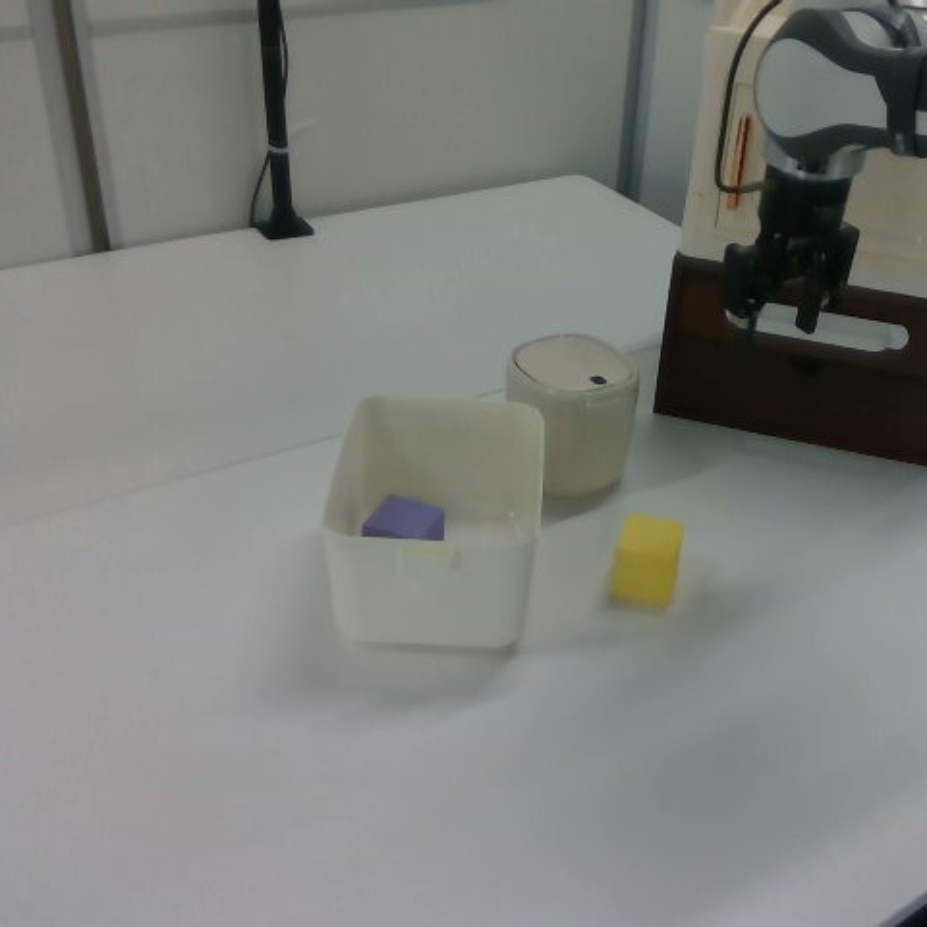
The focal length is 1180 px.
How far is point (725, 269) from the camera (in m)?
1.02
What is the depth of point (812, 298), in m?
1.09
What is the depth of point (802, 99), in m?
0.80
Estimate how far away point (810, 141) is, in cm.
82.2
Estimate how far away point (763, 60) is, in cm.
82.6
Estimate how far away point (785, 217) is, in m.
0.99
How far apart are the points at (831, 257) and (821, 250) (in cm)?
5.4
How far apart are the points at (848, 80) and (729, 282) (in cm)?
26.8
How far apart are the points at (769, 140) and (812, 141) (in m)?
0.16
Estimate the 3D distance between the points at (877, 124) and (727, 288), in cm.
28.2
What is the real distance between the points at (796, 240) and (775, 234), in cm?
2.7
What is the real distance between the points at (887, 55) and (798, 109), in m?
0.07
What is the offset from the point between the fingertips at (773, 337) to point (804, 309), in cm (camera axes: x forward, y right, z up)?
1.1, 3.1, 2.7
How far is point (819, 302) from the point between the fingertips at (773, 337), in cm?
5.3
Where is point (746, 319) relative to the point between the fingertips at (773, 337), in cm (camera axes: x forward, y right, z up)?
-4.7, -3.1, 1.0
